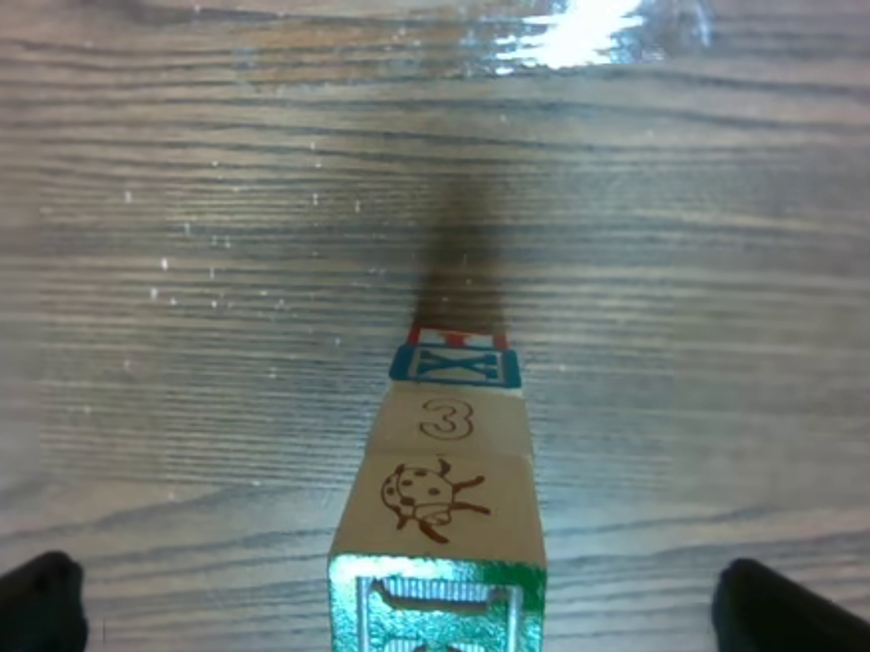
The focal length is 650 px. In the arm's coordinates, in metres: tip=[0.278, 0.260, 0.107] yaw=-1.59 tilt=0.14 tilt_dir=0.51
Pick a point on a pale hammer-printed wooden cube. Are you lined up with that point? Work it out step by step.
Pale hammer-printed wooden cube: at (435, 419)
Going straight down, the gripper lands at: (415, 573)
Gap right in the picture ~ 0.002 m
Gap up in the picture ~ 0.009 m
Picture right, in the arm's axes = (cos(yaw), sin(yaw)) = (cos(-1.59), sin(-1.59)) = (-0.019, -1.000)
Picture up, in the arm's axes = (-sin(yaw), cos(yaw)) = (1.000, -0.019)
Move = gap right * picture right + gap up * picture up = 0.002 * (-0.019, -1.000) + 0.009 * (1.000, -0.019) = (0.009, -0.002) m
Target = tip + move = (0.278, 0.260) + (0.009, -0.002) = (0.287, 0.258) m
Length of the move = sqrt(0.009**2 + (-0.002)**2) = 0.009 m
Lined up (within 0.02 m)? 0.009 < 0.02, so yes
